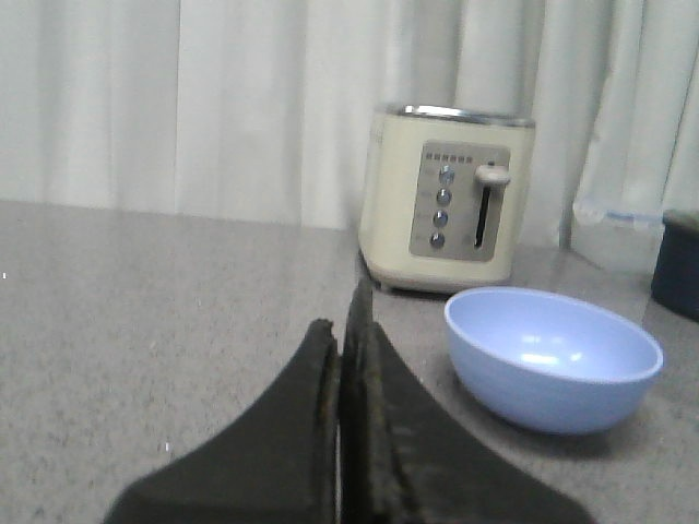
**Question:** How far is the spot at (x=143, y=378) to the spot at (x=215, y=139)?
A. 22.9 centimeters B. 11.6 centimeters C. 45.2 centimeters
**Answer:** C

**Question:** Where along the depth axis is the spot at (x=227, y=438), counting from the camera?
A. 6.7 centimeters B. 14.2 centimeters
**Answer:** A

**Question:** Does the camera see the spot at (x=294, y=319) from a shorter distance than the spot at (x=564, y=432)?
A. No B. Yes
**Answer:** A

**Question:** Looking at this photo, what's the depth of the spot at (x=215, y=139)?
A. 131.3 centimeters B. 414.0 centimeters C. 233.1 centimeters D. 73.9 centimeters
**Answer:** D

